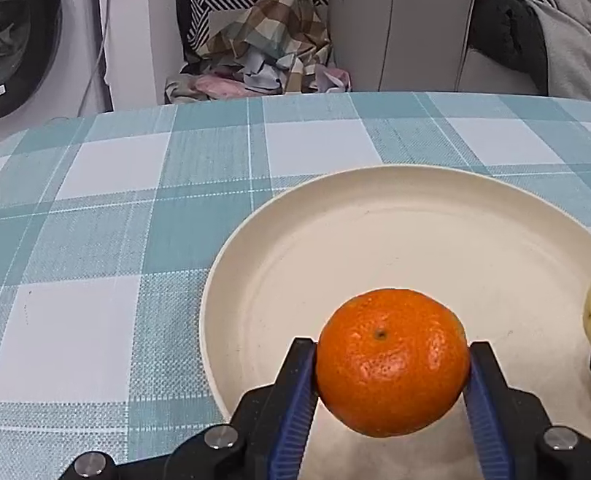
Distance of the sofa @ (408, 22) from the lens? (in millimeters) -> 784 mm
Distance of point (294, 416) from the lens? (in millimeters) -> 94 mm
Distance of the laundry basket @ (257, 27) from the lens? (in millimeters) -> 1296 mm
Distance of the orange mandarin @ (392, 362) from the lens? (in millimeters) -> 100 mm
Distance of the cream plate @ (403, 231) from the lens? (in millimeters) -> 230 mm
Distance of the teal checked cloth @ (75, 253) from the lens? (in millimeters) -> 234 mm
